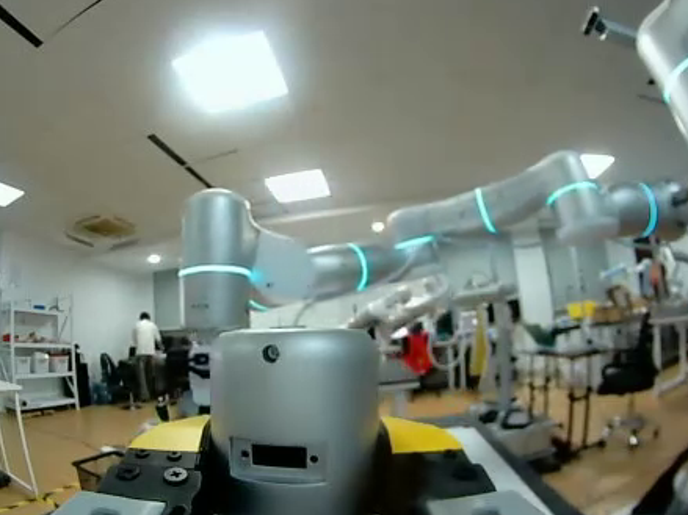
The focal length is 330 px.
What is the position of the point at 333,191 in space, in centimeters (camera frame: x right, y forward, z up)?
(-11.8, 382.3, 76.7)

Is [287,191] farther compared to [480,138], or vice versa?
[287,191]

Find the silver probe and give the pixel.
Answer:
(296,486)

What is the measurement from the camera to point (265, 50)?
64.21 inches

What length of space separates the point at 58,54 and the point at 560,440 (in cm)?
402.6

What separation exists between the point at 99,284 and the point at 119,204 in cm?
216.4

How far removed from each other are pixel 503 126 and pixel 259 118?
218.8 centimetres

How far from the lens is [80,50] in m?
1.212

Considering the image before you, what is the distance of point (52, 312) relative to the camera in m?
3.336

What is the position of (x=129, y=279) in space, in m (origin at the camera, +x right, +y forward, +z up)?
(-3.769, 4.983, -0.348)

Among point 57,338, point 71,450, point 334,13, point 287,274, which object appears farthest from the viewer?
point 57,338

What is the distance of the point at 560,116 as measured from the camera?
2.469m

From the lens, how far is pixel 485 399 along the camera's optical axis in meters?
2.163

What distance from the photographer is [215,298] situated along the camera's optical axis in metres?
0.377

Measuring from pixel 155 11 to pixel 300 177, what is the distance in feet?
7.471

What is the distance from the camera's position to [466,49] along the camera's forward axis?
181.7 centimetres

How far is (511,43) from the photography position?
1.708 metres

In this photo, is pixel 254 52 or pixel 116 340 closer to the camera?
pixel 254 52
